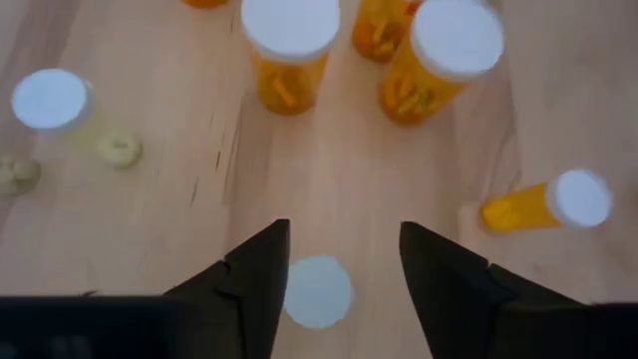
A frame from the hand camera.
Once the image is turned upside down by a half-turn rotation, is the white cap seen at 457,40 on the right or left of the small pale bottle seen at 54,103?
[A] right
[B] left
[B] left
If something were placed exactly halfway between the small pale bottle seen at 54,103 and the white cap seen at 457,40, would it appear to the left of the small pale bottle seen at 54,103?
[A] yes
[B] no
[B] no
